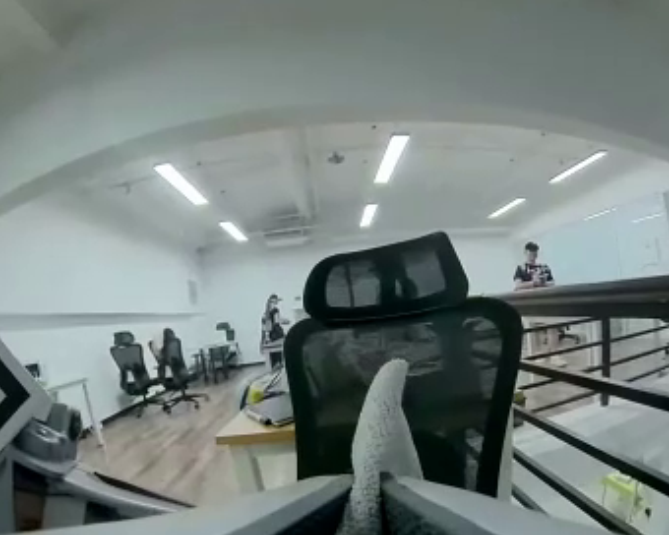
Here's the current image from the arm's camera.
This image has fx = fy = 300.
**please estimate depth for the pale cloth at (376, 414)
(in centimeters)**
10.5 cm or so.

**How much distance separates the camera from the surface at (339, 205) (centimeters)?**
It's 509.4 cm away.

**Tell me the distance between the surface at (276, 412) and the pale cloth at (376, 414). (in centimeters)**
About 71.4 cm.

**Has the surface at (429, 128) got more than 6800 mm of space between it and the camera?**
nope

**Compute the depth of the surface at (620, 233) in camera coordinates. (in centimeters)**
336.7 cm or so.

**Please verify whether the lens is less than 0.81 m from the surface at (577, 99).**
nope

